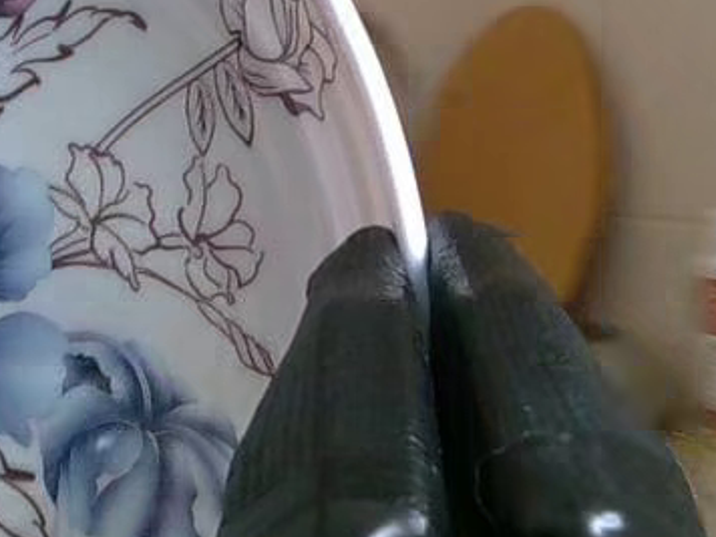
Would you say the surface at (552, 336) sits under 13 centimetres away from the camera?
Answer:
yes
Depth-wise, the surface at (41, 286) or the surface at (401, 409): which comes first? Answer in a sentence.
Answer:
Of the surface at (41, 286) and the surface at (401, 409), the camera is closer to the surface at (401, 409).
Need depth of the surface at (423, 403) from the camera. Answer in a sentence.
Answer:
The distance between the lens and the surface at (423, 403) is 6.5 centimetres.
